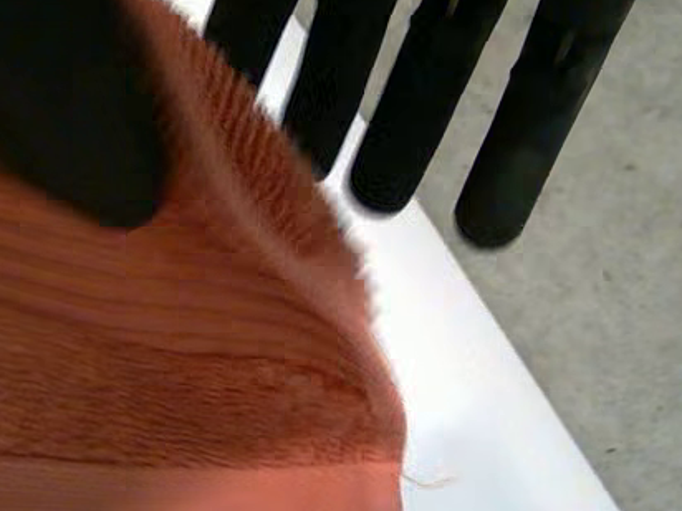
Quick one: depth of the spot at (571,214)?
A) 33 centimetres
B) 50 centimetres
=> B) 50 centimetres
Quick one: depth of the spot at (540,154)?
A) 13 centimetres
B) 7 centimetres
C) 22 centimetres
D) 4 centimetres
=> A) 13 centimetres
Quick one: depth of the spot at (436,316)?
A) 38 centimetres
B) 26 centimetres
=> A) 38 centimetres
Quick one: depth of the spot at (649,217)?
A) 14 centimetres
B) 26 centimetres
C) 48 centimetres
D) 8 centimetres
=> C) 48 centimetres
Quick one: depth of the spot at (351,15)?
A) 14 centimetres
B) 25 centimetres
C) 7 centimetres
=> A) 14 centimetres
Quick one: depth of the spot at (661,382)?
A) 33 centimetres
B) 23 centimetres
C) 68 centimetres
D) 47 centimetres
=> D) 47 centimetres
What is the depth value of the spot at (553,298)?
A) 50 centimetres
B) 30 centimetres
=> A) 50 centimetres
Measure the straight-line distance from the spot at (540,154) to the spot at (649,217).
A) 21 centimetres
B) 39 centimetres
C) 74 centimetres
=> B) 39 centimetres
